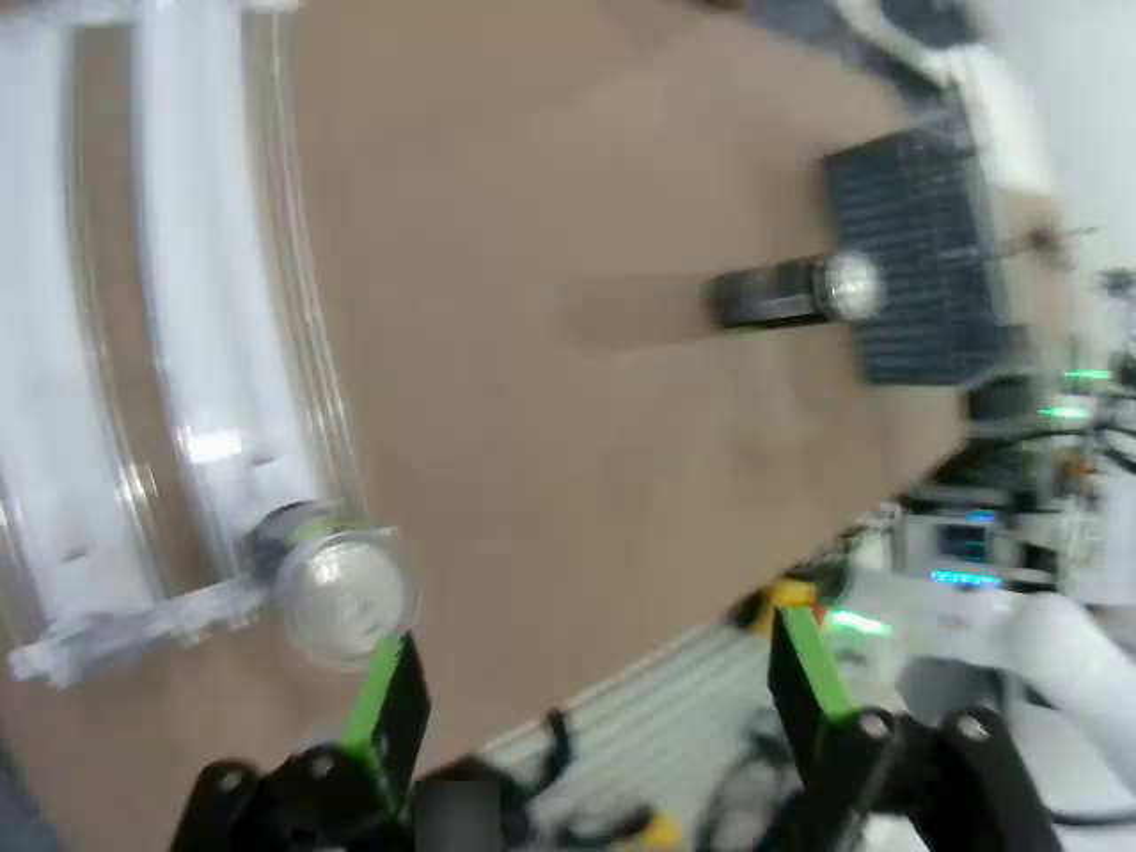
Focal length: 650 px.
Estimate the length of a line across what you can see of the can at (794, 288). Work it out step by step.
True size ≈ 5.2 cm
Edge pixels: (792, 260), (797, 326)
Size in pixels = √((797 − 792)² + (326 − 260)²) = 66 px
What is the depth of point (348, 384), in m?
0.373
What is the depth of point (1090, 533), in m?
1.983
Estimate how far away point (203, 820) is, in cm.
7.1
